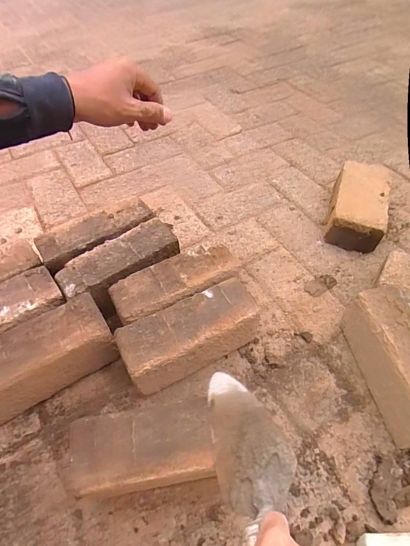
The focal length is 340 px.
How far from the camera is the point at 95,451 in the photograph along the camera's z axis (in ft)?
1.26

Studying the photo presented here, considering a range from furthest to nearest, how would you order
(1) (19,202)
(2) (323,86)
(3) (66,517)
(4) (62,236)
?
(2) (323,86) > (1) (19,202) > (4) (62,236) > (3) (66,517)

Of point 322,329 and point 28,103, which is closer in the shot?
point 28,103

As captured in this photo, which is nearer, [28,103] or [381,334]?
[28,103]

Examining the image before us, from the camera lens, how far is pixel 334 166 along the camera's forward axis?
91.5cm

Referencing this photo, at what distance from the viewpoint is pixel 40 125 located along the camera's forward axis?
33.3 cm

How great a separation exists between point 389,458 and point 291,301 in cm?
28.2

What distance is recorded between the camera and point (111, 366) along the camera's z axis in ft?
1.86

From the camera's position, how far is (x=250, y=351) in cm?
57.7

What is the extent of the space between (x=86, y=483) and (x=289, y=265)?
1.677 feet

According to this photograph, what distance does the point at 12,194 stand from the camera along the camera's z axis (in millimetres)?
865

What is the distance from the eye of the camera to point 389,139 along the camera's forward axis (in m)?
0.99

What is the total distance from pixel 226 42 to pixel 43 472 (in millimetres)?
1737

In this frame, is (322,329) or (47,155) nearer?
(322,329)

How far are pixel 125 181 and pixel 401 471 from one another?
0.82 meters

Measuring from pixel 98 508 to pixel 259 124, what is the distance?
104.5cm

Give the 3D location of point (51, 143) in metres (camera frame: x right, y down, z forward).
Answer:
(-0.458, -0.385, 0.997)

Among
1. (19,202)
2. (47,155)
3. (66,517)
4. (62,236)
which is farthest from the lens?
(47,155)

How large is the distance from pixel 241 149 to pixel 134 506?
0.87 meters

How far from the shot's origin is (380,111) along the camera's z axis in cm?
109.1

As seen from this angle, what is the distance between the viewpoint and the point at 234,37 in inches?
61.53

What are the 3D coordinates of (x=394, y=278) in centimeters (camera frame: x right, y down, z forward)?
(32.4, 0.9, 57.6)

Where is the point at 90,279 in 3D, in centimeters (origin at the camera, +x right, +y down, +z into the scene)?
(-18.6, 1.1, 54.8)
